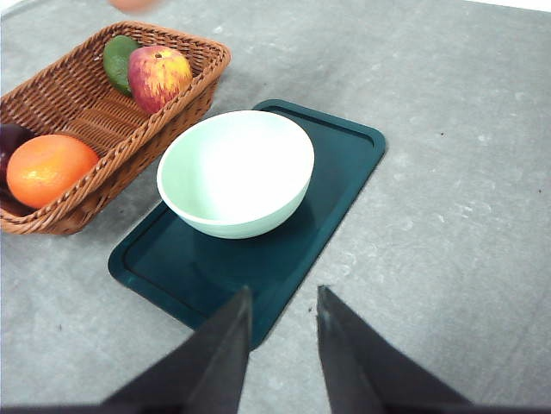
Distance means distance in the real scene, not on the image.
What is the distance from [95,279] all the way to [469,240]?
0.328 m

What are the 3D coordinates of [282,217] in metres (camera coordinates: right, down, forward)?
(0.000, 0.010, 0.314)

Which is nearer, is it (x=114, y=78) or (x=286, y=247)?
(x=286, y=247)

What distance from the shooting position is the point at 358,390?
77 mm

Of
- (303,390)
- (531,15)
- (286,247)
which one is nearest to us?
(303,390)

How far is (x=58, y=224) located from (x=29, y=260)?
0.056 m

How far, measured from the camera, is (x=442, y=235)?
1.113 feet

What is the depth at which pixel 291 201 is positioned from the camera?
0.303m

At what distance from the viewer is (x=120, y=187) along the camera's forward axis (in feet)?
1.313

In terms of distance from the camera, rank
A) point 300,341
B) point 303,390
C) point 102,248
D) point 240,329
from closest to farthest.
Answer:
point 240,329
point 303,390
point 300,341
point 102,248

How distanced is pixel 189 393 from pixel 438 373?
0.832ft

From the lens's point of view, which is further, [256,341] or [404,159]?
[404,159]

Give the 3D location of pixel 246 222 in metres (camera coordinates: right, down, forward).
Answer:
(-0.027, 0.012, 0.289)

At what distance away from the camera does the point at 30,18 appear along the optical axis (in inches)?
27.36

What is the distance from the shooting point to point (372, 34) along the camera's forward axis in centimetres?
54.7

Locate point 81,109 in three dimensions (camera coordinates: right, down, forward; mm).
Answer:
(-251, -120, 488)

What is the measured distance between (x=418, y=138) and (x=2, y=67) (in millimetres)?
619

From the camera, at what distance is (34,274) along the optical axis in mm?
358

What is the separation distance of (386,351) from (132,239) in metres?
0.323

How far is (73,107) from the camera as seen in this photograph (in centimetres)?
48.1

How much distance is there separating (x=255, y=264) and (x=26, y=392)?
197mm

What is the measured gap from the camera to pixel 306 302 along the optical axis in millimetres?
315

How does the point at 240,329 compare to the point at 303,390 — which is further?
the point at 303,390
